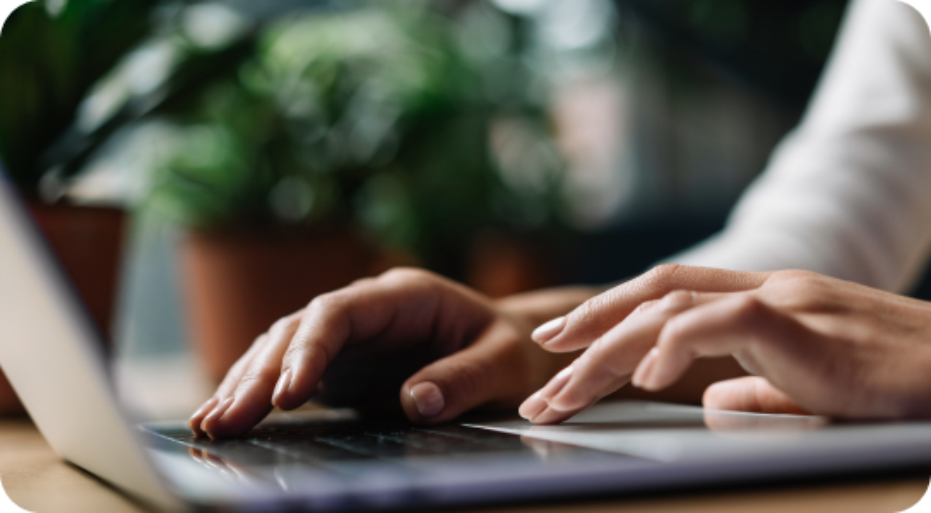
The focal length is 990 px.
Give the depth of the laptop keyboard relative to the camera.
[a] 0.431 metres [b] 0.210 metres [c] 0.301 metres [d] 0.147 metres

[c]

